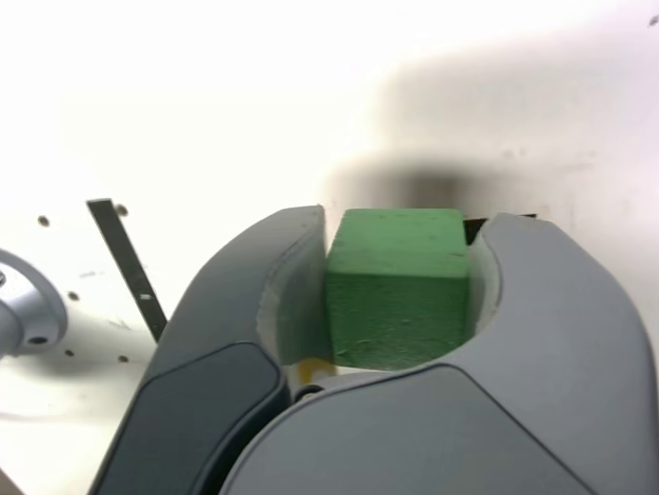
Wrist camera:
Which of the point at column 423, row 292 or the point at column 122, row 400 is the shorter distance from the camera?
The point at column 423, row 292.
How far does the point at column 510, row 76 lie from the point of view of this shot in mm?
209 mm.
Which object, the point at column 246, row 189 or the point at column 480, row 130, has more distance to the camera?
The point at column 246, row 189.
Give the depth of the point at column 41, row 122 relative to the camera. (in mm)
252 mm.
Camera-to-point at column 268, row 387 range in mm?
66 mm.
